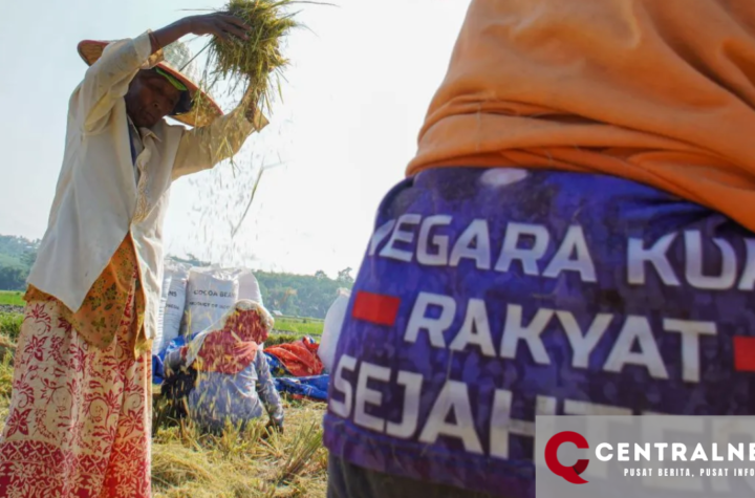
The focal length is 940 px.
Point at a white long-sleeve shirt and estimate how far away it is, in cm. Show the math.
Pixel: (114, 182)
Endpoints: (72, 308), (160, 52)
Apparent size = √((160 − 72)² + (308 − 52)²) = 271 px
Physical size ≈ 66.6 cm
Distance = focal length × physical size / apparent size = 940 × 66.6 / 271 = 231.0 cm
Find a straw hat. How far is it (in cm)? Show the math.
Pixel: (169, 66)
Endpoints: (84, 40), (222, 112)
Apparent size = √((222 − 84)² + (112 − 40)²) = 156 px
Physical size ≈ 42.0 cm
Distance = focal length × physical size / apparent size = 940 × 42.0 / 156 = 253.1 cm
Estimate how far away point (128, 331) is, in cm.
232.6
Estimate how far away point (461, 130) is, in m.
1.334
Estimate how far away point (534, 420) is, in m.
1.235
